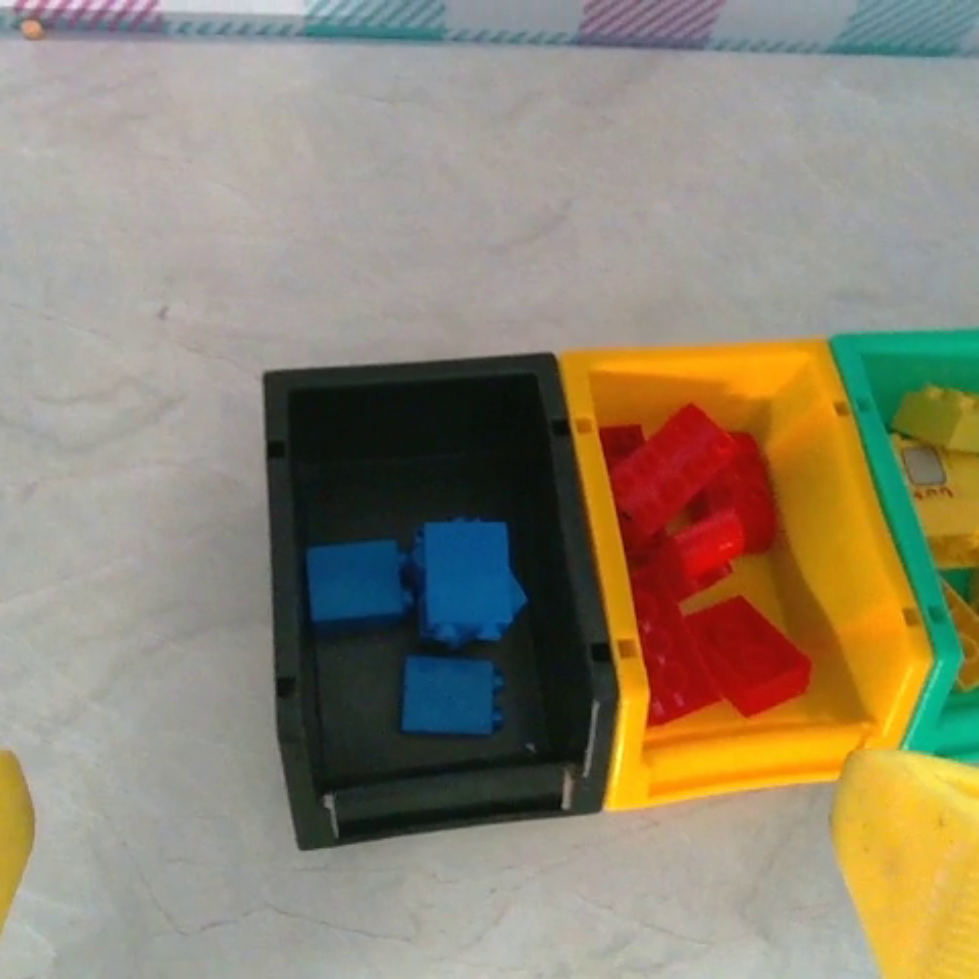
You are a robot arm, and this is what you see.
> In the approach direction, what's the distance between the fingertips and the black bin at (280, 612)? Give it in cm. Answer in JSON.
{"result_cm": 17.0}
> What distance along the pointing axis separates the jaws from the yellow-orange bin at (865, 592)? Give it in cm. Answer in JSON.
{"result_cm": 20.0}
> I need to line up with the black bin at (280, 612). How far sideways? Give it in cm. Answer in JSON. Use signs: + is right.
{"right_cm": -5.2}
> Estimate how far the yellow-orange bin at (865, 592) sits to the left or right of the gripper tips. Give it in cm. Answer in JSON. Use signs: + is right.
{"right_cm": 17.7}
